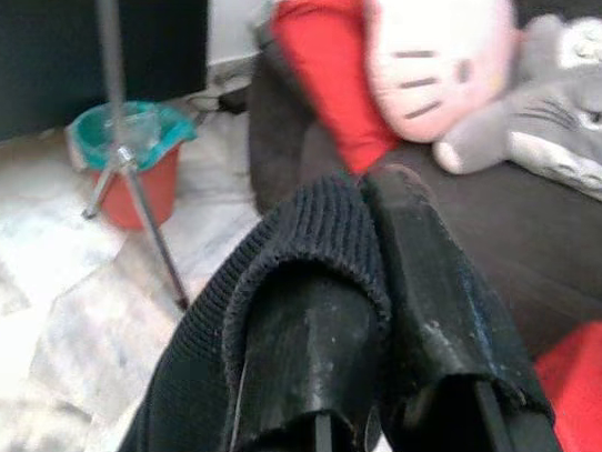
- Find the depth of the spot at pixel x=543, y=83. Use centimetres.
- 77 centimetres
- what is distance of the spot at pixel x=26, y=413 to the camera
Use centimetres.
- 80 centimetres
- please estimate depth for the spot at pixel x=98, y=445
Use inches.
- 31 inches
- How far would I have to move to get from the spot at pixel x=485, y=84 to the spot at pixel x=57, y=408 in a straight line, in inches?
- 38 inches
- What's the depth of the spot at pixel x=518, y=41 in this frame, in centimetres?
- 89 centimetres
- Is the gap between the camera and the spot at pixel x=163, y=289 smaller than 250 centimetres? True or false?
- True
